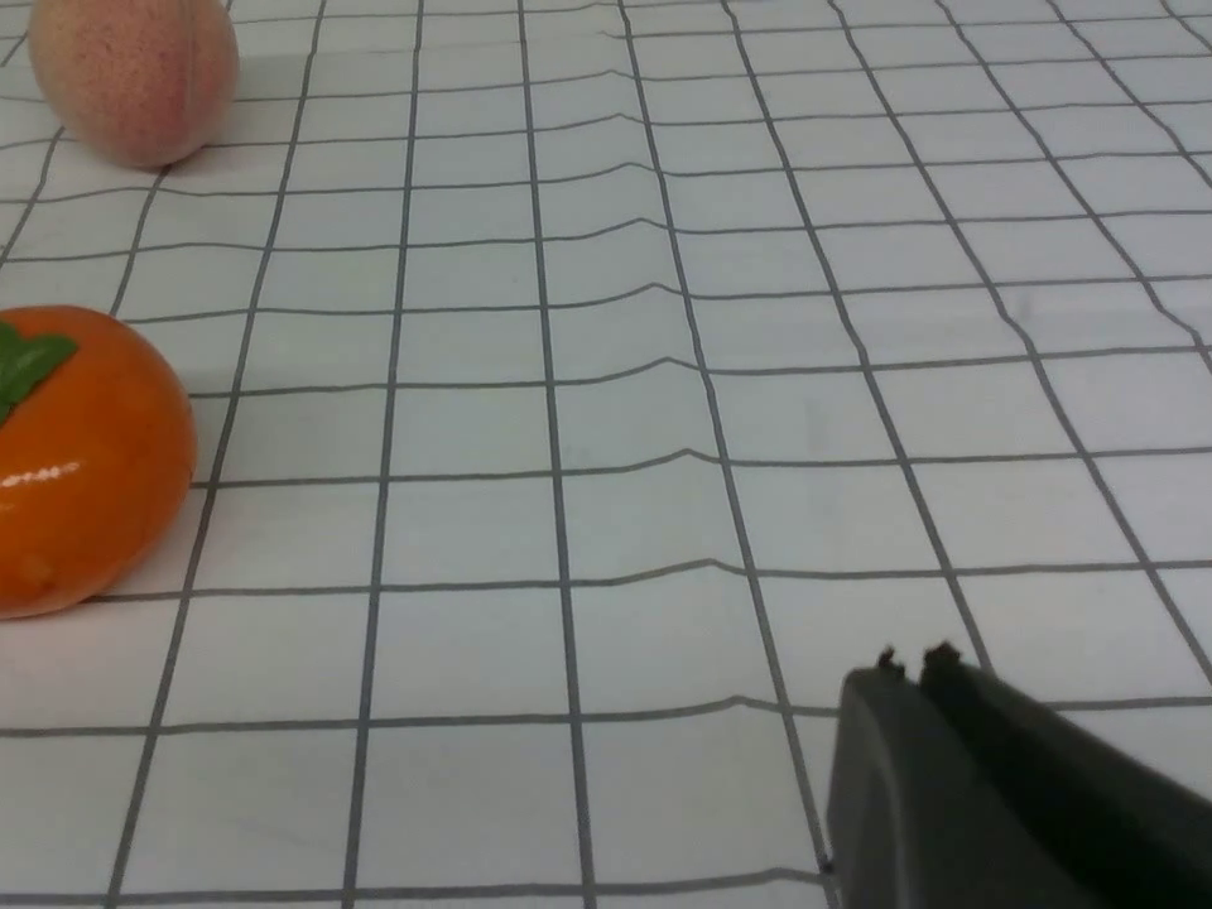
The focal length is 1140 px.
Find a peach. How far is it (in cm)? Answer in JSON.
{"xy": [133, 58], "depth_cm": 39.7}
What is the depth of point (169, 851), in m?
0.234
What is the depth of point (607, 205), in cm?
40.7
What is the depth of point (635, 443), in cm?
31.4
